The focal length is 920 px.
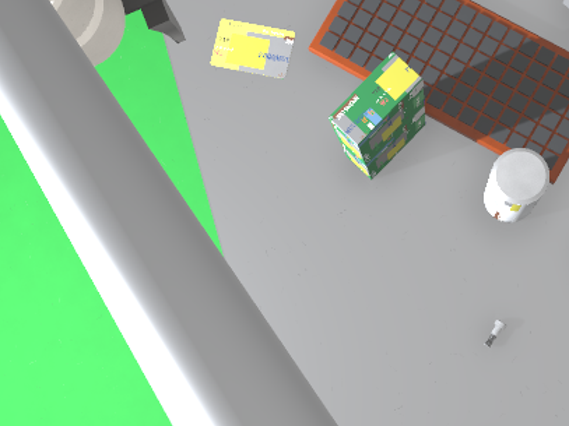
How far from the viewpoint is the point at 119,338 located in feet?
6.31

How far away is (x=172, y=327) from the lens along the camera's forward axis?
295 millimetres

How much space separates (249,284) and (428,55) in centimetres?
31.1

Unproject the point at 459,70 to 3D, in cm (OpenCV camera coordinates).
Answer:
(18.5, -15.1, 96.8)

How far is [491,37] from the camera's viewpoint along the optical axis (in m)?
0.97

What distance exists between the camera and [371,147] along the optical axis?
85.9 centimetres

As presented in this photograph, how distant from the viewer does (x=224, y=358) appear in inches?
11.17

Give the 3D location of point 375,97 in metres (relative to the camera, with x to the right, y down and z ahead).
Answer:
(0.081, -0.103, 0.815)

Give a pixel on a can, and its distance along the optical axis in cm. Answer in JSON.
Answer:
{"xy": [516, 185], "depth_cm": 82.6}

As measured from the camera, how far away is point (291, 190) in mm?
997

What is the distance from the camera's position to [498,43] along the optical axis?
965mm

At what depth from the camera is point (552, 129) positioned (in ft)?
3.09

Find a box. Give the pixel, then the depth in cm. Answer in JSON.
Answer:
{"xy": [380, 115], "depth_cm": 81.2}
